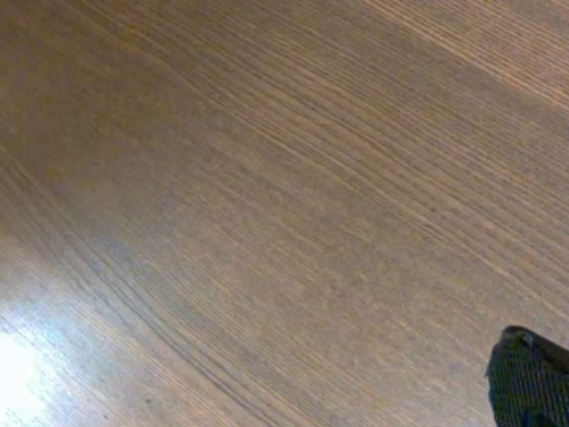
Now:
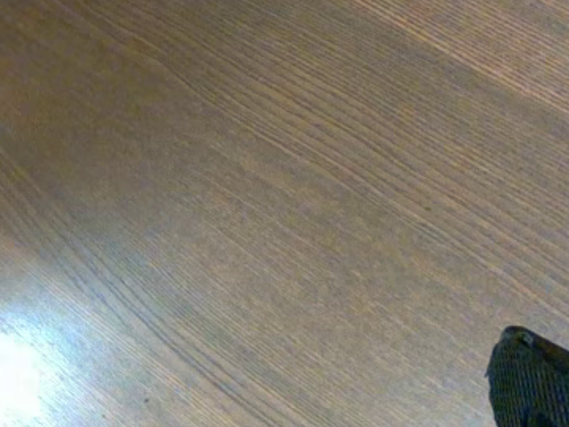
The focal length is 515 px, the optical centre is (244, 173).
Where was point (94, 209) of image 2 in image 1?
[95, 208]
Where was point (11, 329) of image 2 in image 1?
[13, 329]
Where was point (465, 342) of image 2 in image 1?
[470, 345]
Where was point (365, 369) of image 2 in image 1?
[369, 371]
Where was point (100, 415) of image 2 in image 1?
[101, 415]
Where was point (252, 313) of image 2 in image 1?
[254, 314]
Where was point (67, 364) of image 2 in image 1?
[68, 364]
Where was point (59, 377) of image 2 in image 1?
[60, 377]
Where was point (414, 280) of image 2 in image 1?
[419, 282]
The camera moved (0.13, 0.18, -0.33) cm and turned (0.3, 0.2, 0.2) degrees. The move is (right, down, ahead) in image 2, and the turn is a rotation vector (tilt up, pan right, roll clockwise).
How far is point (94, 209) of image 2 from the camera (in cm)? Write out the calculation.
In image 1: (95, 208)
Lens distortion: small
With the camera's turn undone = (95, 208) rotated by (-0.3, -0.2, -0.2) degrees = (93, 211)
Shift in y = 211 - 209 = 2 px, too small to triangulate
Depth by eye ≈ 39.0 cm
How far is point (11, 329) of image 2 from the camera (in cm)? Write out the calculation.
In image 1: (13, 329)
Lens distortion: small
With the camera's turn undone = (13, 329) rotated by (-0.3, -0.2, -0.2) degrees = (11, 333)
Shift in y = 333 - 329 = 4 px, too small to triangulate
Depth by eye ≈ 40.4 cm
